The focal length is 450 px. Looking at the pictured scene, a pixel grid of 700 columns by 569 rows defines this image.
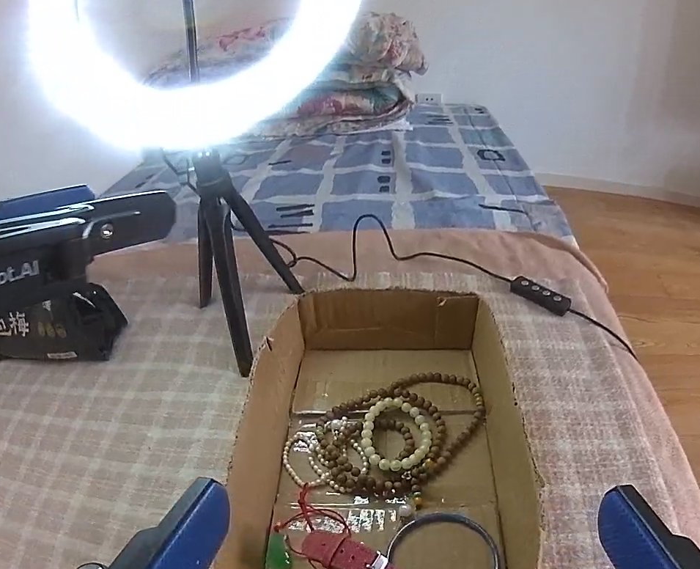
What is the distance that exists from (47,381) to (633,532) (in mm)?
537

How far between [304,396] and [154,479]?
0.145 m

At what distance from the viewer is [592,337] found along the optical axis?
402 millimetres

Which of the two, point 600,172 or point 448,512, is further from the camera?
point 600,172

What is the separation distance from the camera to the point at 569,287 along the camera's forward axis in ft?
1.574

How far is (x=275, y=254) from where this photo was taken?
47.1 cm

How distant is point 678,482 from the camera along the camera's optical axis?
26.8cm

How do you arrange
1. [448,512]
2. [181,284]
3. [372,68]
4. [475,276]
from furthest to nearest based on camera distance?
[372,68]
[181,284]
[475,276]
[448,512]

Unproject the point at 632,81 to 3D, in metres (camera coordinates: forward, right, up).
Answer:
(1.330, 1.011, 0.812)

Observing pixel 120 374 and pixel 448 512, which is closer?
pixel 448 512

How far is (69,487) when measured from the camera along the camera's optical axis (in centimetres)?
30.5

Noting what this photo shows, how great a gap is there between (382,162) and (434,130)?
31.4 centimetres

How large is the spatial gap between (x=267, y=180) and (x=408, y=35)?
56.2 centimetres

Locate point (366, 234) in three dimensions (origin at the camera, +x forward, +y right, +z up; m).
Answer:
(0.612, 0.022, 0.068)

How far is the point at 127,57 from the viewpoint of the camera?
3.409ft

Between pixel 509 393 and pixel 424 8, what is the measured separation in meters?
1.488

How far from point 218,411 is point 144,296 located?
0.241 metres

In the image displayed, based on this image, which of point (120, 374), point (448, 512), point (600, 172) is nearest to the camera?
point (448, 512)

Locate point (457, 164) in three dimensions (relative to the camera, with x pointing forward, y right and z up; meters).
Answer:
(0.914, 0.218, 0.258)

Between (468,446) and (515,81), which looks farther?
(515,81)

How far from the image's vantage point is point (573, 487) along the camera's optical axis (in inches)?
10.69

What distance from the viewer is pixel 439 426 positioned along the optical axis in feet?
1.062

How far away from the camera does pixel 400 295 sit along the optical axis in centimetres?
38.5
